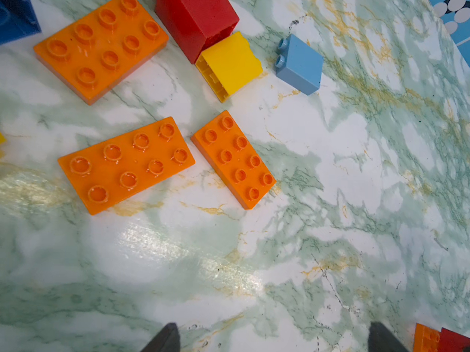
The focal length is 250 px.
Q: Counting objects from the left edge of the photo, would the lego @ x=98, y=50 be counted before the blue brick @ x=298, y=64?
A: yes
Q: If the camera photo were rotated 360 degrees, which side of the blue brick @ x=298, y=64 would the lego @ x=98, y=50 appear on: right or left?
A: left
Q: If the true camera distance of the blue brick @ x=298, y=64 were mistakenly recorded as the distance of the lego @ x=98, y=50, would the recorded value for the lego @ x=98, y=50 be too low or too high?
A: too high
